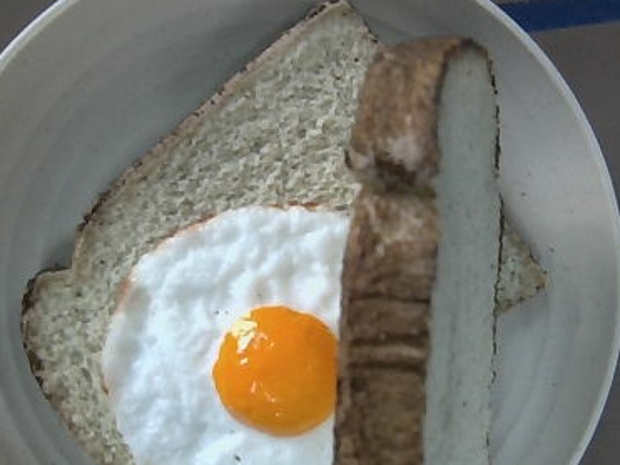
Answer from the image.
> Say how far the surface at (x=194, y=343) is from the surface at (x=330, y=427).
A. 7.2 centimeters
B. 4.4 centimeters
B. 4.4 centimeters
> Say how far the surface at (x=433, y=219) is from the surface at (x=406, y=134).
1.5 centimeters
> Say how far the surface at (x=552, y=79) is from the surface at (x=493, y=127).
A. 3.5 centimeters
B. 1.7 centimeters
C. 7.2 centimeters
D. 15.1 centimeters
C. 7.2 centimeters
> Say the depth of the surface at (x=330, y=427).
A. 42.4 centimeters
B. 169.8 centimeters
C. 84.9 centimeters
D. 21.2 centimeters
D. 21.2 centimeters
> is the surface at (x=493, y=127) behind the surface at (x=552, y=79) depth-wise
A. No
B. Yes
A. No
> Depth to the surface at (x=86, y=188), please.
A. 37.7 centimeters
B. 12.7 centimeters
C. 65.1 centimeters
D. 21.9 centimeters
D. 21.9 centimeters
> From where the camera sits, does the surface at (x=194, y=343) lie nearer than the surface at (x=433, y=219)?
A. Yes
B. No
B. No
